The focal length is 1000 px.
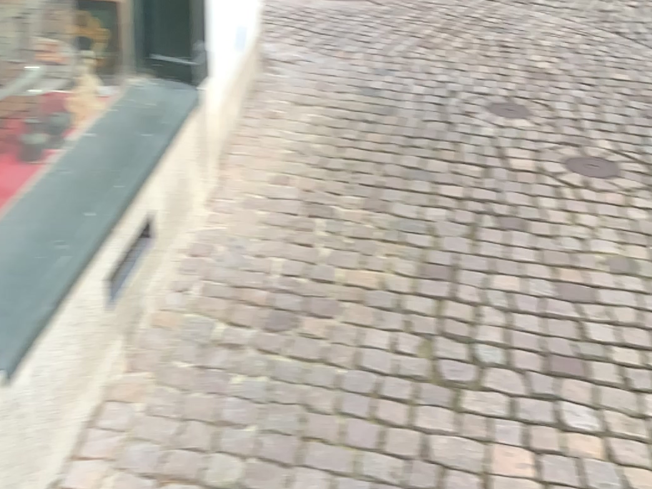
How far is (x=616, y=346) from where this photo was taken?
2.71 metres

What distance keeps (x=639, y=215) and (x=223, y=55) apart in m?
1.73

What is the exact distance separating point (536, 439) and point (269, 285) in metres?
0.88

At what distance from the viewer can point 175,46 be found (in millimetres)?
3003

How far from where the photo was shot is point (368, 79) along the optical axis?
14.8 ft

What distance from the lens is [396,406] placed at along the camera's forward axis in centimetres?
237

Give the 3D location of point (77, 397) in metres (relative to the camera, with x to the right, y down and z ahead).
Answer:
(-0.53, 0.33, 2.13)

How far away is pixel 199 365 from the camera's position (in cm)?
244

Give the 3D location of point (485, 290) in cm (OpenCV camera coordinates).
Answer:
(45, 13, 291)

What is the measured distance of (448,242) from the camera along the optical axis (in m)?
3.15

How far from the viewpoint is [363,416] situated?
2.32m

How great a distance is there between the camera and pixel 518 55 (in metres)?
5.06

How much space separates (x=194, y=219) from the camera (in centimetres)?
311

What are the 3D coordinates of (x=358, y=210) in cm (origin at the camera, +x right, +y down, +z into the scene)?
(11, -11, 331)
